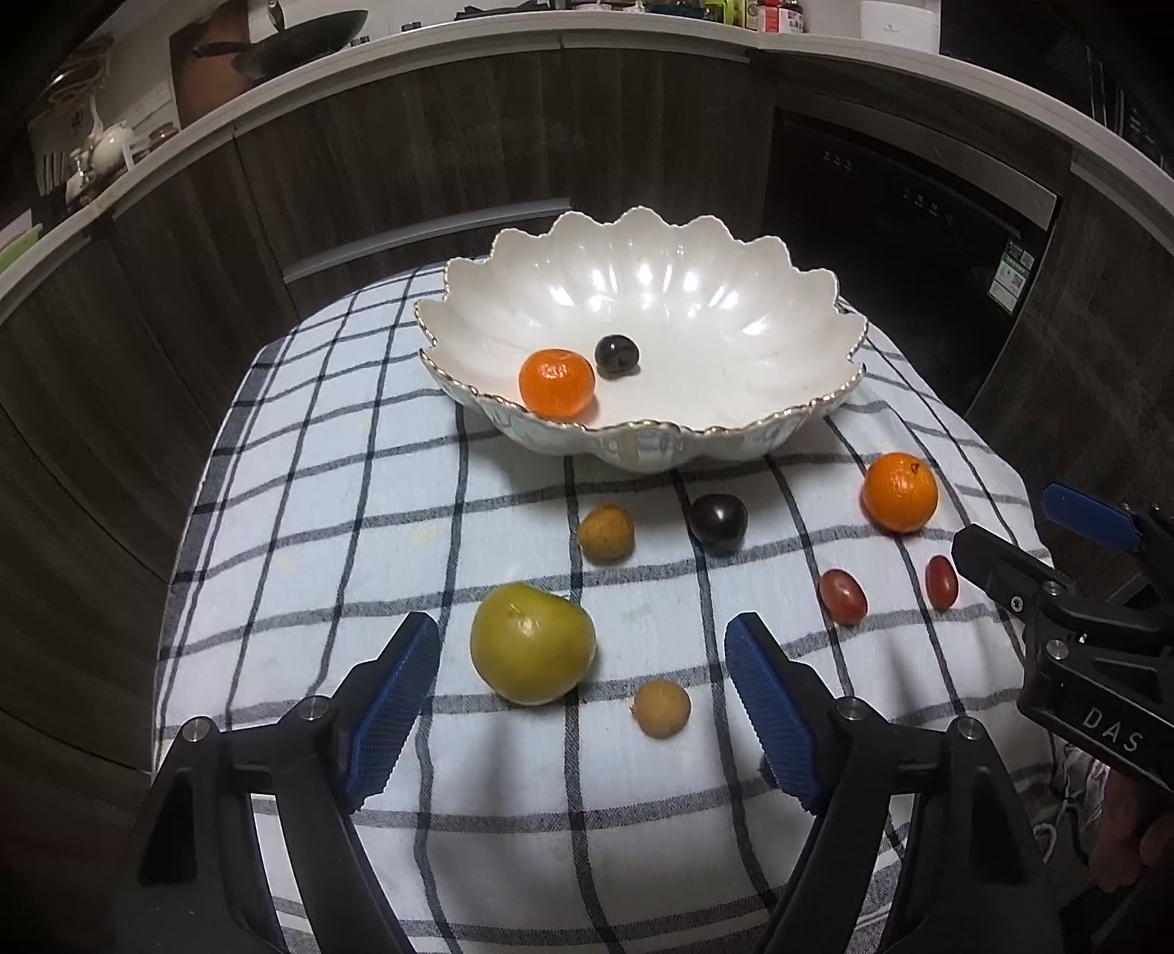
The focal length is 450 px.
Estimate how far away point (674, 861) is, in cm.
12.8
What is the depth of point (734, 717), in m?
0.164
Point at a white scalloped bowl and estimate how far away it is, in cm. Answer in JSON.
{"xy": [748, 346], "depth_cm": 30.2}
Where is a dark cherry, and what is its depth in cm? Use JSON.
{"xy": [719, 518], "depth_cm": 20.3}
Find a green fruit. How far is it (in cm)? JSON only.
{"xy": [532, 643], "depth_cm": 14.9}
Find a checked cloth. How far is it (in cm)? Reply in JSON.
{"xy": [352, 501], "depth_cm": 24.1}
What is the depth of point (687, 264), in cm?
33.6
